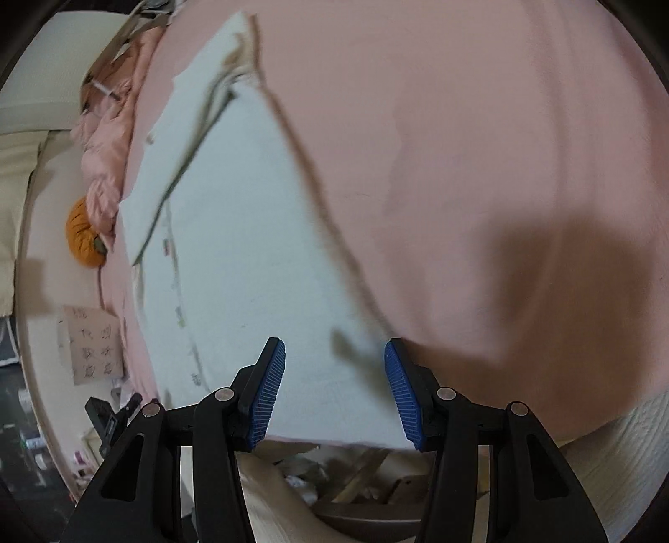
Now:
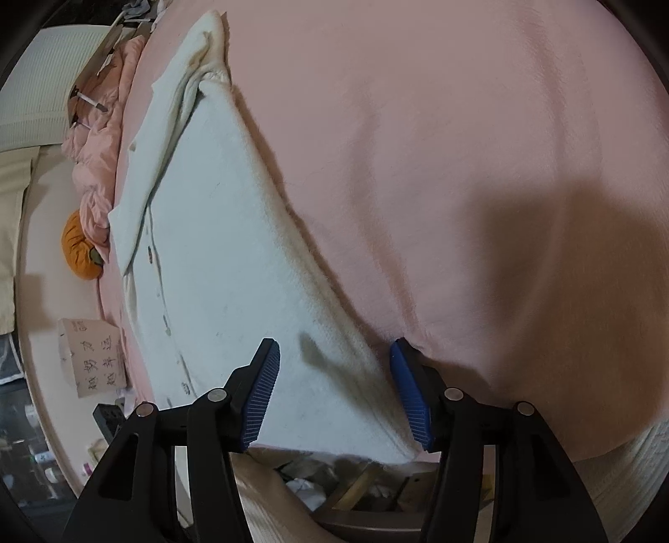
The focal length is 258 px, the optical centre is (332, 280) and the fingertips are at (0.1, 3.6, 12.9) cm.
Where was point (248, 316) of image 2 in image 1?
[273, 310]
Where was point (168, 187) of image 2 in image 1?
[191, 183]
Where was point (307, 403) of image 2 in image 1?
[329, 394]
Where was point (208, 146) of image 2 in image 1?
[241, 148]
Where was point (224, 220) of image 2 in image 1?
[257, 220]
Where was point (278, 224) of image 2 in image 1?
[317, 229]
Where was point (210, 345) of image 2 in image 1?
[230, 337]
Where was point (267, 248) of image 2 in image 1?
[303, 250]
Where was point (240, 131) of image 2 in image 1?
[280, 137]
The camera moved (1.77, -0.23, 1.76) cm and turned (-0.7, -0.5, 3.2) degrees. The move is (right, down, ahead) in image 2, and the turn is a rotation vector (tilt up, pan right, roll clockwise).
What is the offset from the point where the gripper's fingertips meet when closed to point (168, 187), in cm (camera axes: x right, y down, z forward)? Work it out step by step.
In image 1: (191, 183)
Lens distortion: too large to triangulate
Estimated depth ≈ 23.3 cm
Right of the camera ≈ -18.4 cm
Down from the camera ≈ -10.5 cm
From the fingertips = (right, down, depth) − fingertips = (-18.4, -10.5, 23.3) − (0.1, 3.6, 12.9) = (-18.5, -14.1, 10.4) cm
Between the fingers? no
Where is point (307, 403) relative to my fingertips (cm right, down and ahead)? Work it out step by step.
In image 1: (329, 394)
Lens distortion: too large to triangulate
Estimated depth ≈ 14.0 cm
Right of the camera ≈ -1.5 cm
Down from the camera ≈ 7.3 cm
From the fingertips = (right, down, depth) − fingertips = (-1.5, 7.3, 14.0) − (0.1, 3.6, 12.9) = (-1.6, 3.7, 1.1) cm
Between the fingers? no
